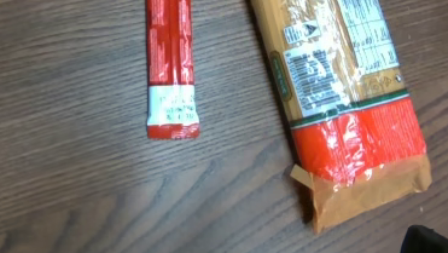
> What distance separates the red packet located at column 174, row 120 from the camera?
About 250 mm from the camera.
> Lateral offset, tool tip to the red packet?
8 mm to the left or so.
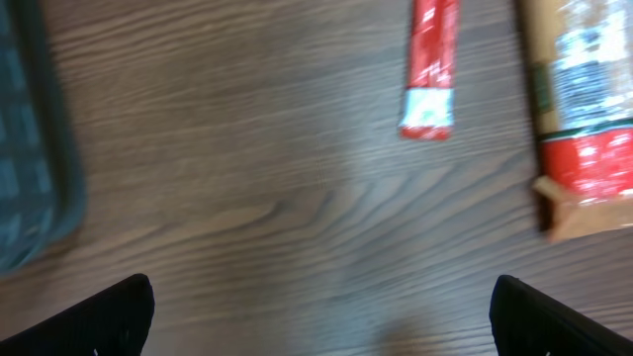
> What distance separates the red packet located at column 427, row 122 from the camera?
About 221 mm from the camera.
> Lateral offset, tool tip to the red packet located at column 427, row 122?
76 mm to the right or so.
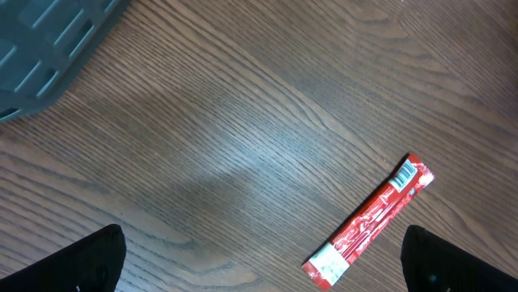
> What distance separates the red packet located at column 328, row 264 from the camera?
About 237 mm from the camera.
> Lateral offset, tool tip to the red packet?
62 mm to the right or so.
